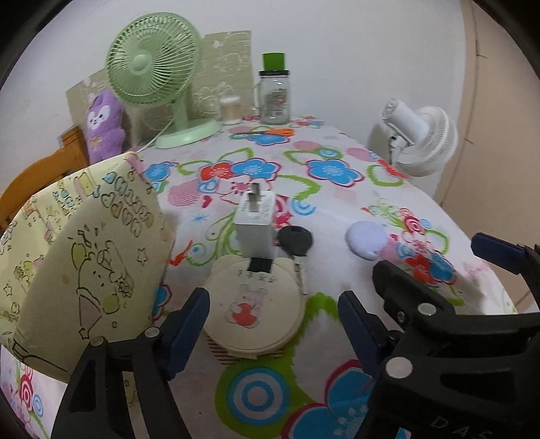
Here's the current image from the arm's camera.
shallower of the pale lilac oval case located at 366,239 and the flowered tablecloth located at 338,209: the pale lilac oval case
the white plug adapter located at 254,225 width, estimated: 3 centimeters
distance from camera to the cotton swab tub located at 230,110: 46 centimeters
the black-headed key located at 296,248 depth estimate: 17 centimeters
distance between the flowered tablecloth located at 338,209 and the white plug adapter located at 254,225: 11 centimeters
